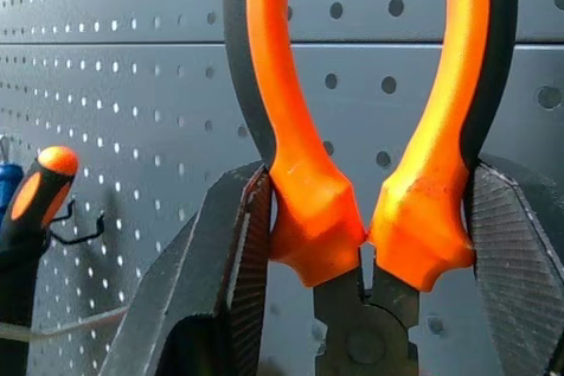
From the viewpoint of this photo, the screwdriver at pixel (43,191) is 27.0 cm away.
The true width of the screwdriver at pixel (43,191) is 2.4 cm.
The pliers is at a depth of 9.3 cm.
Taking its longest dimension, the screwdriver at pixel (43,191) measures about 7.0 cm.
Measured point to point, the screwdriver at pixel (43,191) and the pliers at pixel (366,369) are 24.7 cm apart.
